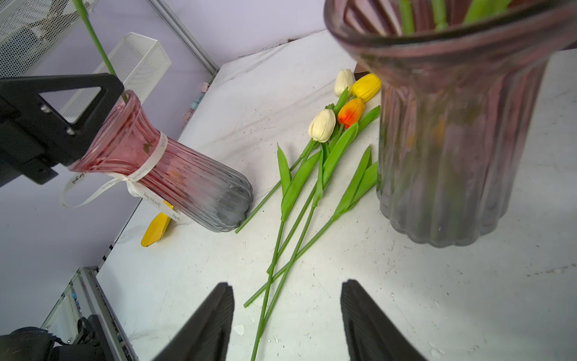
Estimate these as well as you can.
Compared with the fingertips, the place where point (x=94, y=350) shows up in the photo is lower.
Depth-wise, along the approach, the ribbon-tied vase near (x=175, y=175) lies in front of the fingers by 6.7 inches.
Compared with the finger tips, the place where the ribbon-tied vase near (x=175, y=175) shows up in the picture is higher.
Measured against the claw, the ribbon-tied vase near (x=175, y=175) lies left.
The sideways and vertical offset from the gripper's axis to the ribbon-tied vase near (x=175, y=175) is 5.7 inches to the left and 1.1 inches down.
